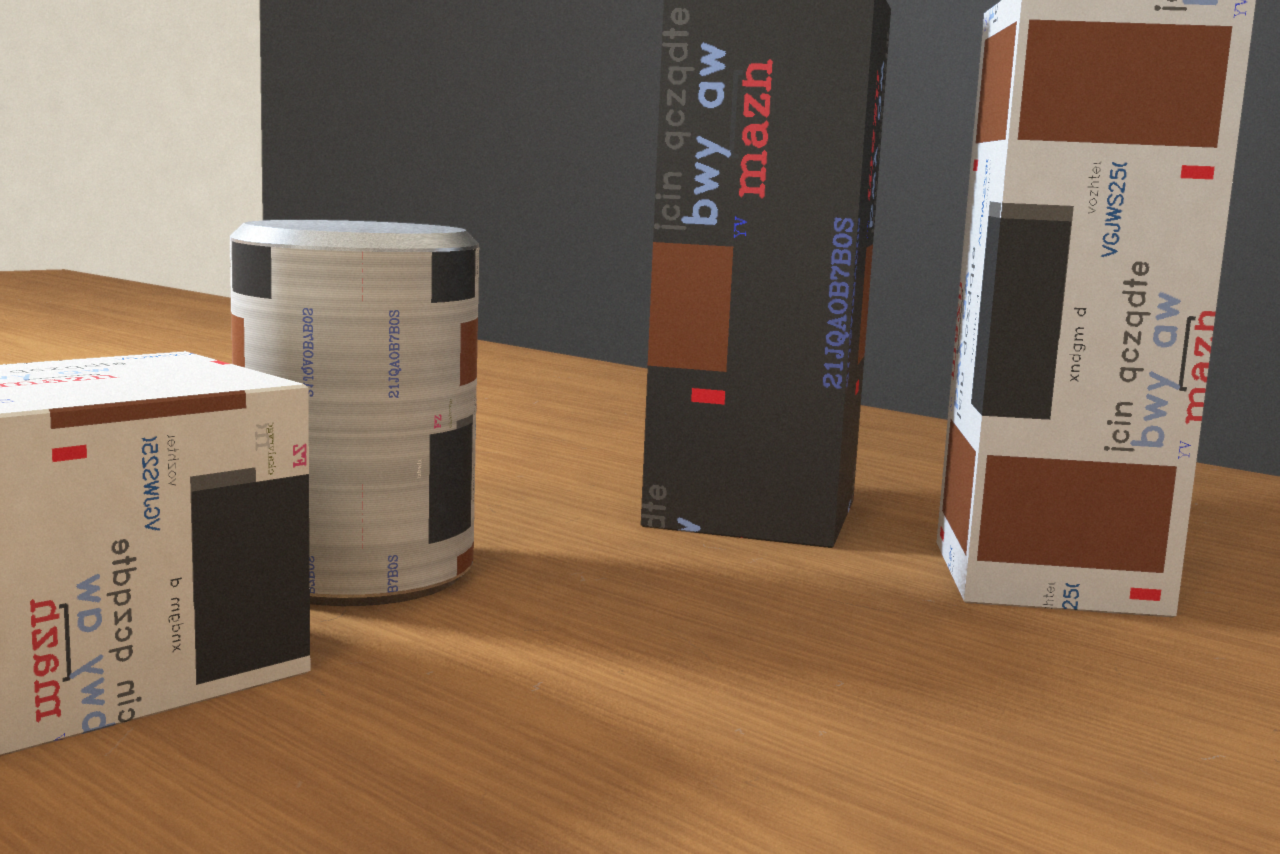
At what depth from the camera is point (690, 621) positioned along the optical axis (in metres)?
0.387

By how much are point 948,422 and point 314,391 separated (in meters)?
0.226

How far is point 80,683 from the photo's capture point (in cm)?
29.3

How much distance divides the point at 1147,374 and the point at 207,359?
27.4 centimetres

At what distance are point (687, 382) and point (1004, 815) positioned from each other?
226 mm

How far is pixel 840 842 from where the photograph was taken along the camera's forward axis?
263 millimetres

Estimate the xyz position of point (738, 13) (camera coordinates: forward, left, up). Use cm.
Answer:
(44.4, -3.3, 14.0)

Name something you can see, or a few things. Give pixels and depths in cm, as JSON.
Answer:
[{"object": "can", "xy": [371, 391], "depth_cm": 37.2}]

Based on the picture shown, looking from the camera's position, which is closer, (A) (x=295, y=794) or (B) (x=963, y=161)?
(A) (x=295, y=794)

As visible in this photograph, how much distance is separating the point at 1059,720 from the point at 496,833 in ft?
0.491

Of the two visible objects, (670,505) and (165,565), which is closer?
(165,565)

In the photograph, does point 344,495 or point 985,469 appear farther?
point 985,469

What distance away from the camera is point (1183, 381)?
1.296ft

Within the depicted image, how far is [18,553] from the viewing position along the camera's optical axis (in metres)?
0.278

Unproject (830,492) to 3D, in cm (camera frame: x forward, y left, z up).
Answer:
(46.5, -6.8, -2.3)

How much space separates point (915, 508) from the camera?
53.2cm

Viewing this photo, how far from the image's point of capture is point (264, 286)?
1.215 feet

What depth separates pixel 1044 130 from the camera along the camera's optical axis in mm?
385
